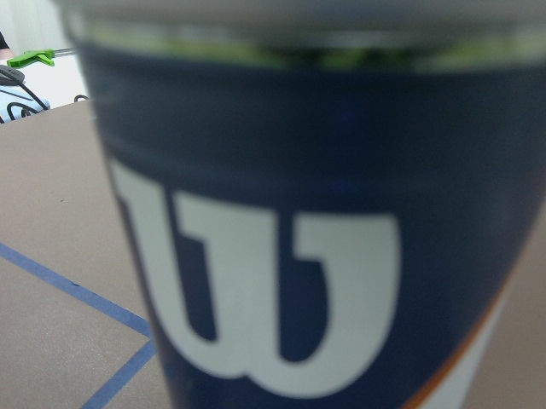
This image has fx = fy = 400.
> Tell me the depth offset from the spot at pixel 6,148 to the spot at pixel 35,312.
-19.2 centimetres
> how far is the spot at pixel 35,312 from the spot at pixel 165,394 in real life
11.3 centimetres
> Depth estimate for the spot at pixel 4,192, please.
38.2 centimetres
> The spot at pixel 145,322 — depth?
26.7 centimetres
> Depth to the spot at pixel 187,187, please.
14.9 centimetres
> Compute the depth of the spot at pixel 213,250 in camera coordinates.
13.9 centimetres
